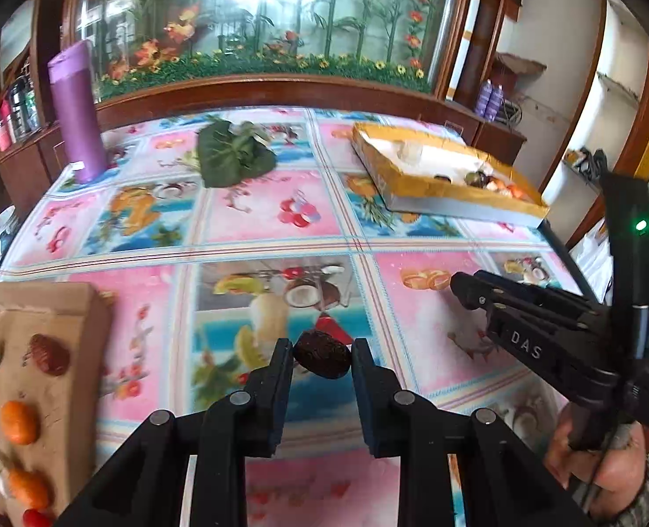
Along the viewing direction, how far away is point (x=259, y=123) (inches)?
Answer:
16in
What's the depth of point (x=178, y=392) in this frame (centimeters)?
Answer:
13cm
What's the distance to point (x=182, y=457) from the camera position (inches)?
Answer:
2in
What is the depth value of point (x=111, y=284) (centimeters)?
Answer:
18cm
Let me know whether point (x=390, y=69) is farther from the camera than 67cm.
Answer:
yes
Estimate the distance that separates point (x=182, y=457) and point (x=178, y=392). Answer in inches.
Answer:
4in
